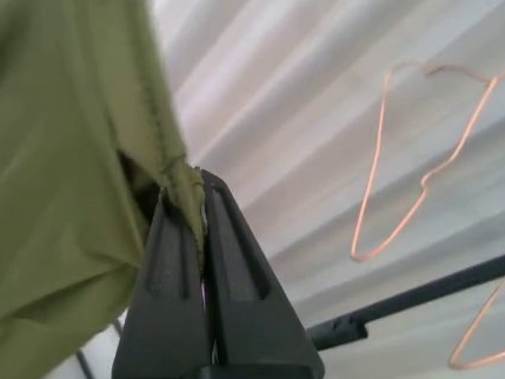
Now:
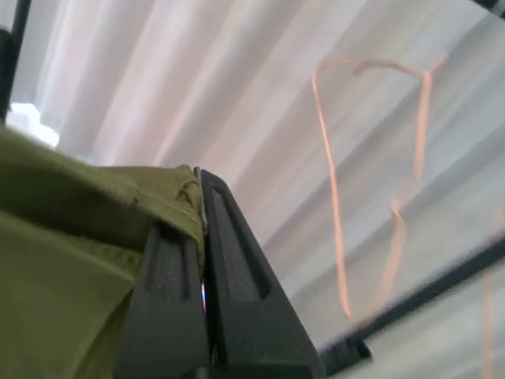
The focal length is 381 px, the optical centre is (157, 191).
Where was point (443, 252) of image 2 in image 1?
[473, 300]
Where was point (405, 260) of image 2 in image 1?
hidden
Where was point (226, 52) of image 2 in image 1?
[312, 52]
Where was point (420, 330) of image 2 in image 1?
[427, 370]
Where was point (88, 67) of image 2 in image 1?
[177, 38]
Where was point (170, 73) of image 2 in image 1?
[251, 61]
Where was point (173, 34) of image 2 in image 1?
[265, 24]
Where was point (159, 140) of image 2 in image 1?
[223, 123]
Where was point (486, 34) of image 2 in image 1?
out of view
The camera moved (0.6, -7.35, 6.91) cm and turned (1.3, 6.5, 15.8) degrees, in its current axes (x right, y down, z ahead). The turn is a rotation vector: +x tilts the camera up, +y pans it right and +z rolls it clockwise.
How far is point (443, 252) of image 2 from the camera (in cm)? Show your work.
In image 1: (473, 300)
Lens distortion: too large to triangulate
Depth by eye: about 96.7 cm
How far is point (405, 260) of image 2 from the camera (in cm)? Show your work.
In image 1: hidden, so can't triangulate
Depth by eye: about 102.3 cm
